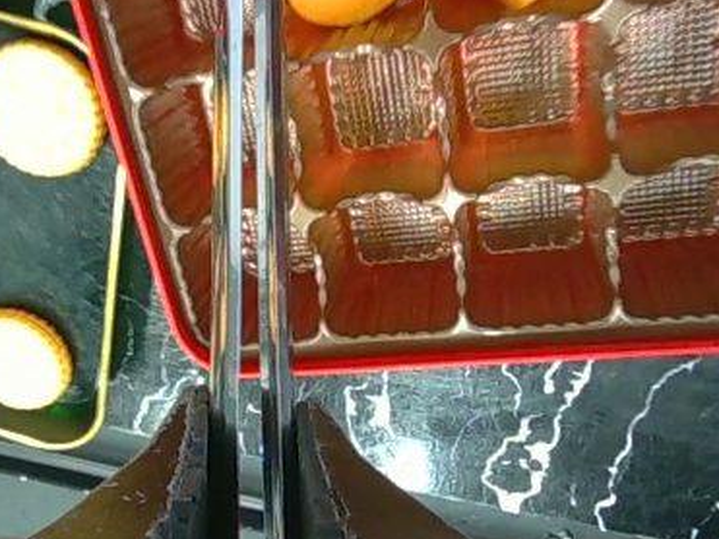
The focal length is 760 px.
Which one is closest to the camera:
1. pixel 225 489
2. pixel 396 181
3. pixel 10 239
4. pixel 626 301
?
pixel 225 489

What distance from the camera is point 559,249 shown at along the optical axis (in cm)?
25.6

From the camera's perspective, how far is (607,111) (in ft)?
0.784

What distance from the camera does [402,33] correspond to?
23.1 centimetres

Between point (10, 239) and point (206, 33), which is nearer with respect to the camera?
point (206, 33)

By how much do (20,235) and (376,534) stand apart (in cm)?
26.0

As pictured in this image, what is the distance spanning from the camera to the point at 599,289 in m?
0.240

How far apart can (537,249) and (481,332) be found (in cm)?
3.9

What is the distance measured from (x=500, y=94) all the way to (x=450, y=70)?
1.7 centimetres

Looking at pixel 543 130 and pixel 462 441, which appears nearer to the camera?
pixel 543 130

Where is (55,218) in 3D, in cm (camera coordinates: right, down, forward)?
(-12.0, -2.0, 28.8)

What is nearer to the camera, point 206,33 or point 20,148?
point 206,33

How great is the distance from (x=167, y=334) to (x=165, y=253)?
90 mm

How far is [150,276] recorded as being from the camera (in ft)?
0.982

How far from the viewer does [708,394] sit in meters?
0.290

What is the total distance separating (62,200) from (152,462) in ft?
0.692

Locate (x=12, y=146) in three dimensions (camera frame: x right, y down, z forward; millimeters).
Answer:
(-125, -45, 263)

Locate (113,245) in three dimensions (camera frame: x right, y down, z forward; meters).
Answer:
(-0.095, -0.009, 0.286)

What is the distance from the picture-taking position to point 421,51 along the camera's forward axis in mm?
235

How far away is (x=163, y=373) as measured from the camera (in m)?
0.320

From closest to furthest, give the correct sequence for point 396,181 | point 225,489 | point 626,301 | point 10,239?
point 225,489 < point 626,301 < point 396,181 < point 10,239

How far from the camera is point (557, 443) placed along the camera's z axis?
0.308m

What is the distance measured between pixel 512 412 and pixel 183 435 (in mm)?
212
